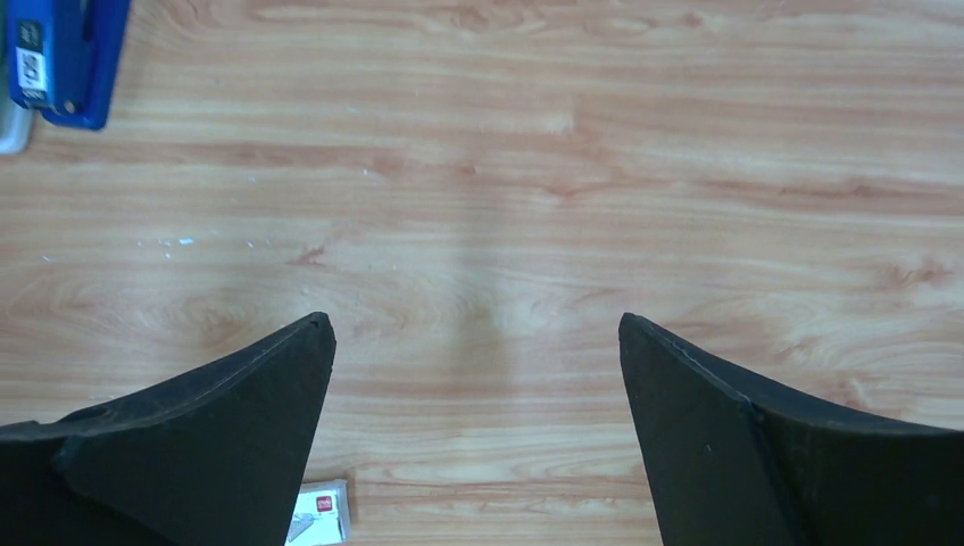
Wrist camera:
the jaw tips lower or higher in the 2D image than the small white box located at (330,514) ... higher
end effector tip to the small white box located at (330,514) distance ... 19 cm
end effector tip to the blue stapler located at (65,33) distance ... 29 cm
